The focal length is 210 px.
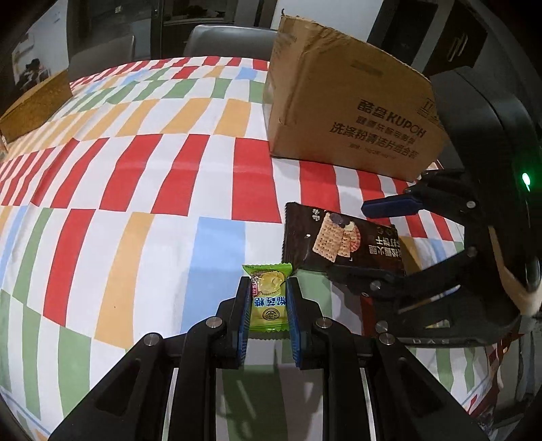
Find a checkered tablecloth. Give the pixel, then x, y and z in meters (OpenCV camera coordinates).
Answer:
(135, 163), at (-0.143, -0.073, 0.182)

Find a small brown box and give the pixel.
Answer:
(34, 101)

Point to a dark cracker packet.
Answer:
(338, 243)

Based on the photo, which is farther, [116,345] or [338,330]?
[116,345]

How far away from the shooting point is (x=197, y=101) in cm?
26.4

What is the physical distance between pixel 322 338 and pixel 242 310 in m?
0.037

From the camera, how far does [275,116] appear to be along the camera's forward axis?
0.197 meters

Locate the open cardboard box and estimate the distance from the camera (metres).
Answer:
[352,112], 0.165 metres

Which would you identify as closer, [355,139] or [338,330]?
[338,330]

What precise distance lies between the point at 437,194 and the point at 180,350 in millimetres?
179

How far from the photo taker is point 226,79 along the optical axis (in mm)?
332

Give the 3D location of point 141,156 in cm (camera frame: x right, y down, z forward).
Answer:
(-14.0, -8.1, 18.8)

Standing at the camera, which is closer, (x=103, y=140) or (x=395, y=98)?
(x=395, y=98)

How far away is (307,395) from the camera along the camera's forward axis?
11.1 cm

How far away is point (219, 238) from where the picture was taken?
6.29 inches

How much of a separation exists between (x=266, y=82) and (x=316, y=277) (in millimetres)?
266

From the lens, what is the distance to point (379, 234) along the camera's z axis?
0.174 meters

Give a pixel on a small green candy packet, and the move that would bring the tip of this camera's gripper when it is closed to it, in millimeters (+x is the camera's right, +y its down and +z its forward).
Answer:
[267, 295], offset (0, 1, -17)

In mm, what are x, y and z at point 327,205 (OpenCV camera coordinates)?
(58, -25, 200)

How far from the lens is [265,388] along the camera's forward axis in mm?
110

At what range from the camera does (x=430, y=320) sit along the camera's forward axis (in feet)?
0.233

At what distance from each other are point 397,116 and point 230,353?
24.2 cm
